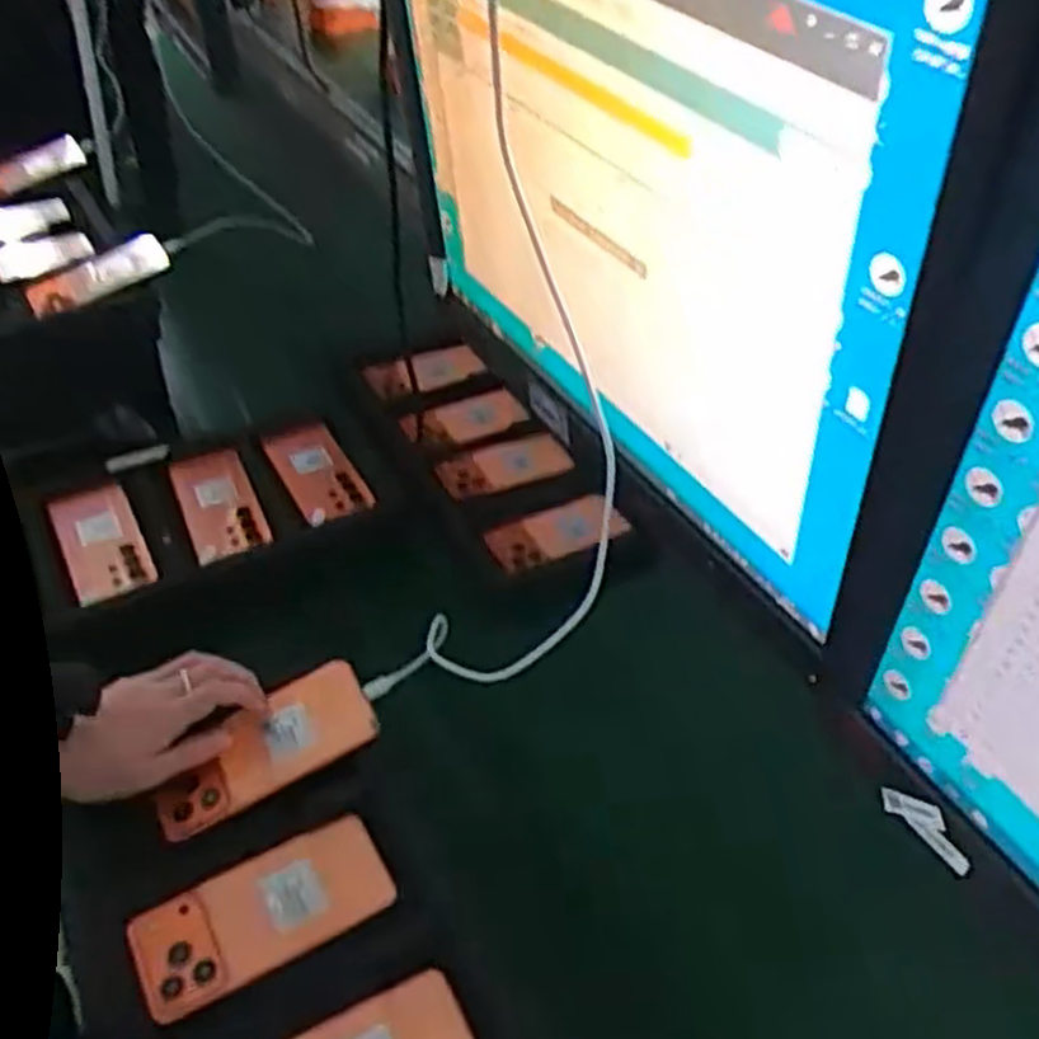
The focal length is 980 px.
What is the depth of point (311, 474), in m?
1.097
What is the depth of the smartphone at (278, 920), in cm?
63.4
